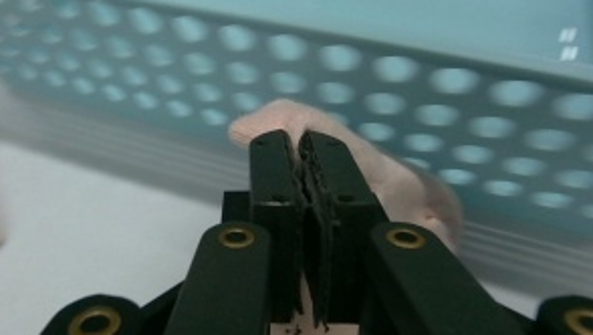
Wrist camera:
What's the camera depth reading for the spot at x=483, y=243? In inches, please. Round it. Number only. 7
Work out how far the spot at x=277, y=5 is from the camera's viewpoint. In inches, please. Round it. Number only. 9
Assess if the blue basket near x=456, y=89 is at a larger distance from the camera than the spot at x=448, y=140. nope
Depth of the spot at x=376, y=227 from the viewer? In inches, please. Round it. Number only. 3
